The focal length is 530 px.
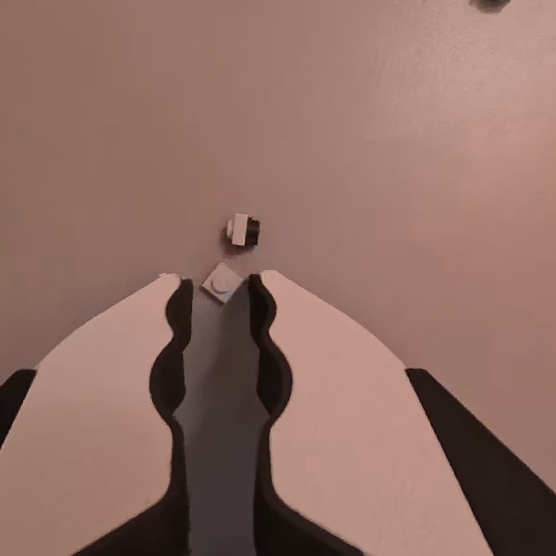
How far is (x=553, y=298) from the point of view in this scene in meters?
0.151

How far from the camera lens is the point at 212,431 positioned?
0.148 m

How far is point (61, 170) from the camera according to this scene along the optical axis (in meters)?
0.148

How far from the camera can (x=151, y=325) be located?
0.103 meters

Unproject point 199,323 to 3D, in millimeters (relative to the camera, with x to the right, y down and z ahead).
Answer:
(-23, 14, 148)

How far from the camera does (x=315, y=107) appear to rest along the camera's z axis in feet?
0.492

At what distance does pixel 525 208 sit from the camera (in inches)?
5.96

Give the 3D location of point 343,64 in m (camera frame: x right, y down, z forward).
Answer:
(0.016, -0.056, 0.150)

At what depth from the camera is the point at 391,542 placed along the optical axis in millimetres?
66

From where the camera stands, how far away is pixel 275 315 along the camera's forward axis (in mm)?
110

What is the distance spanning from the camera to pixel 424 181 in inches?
5.94
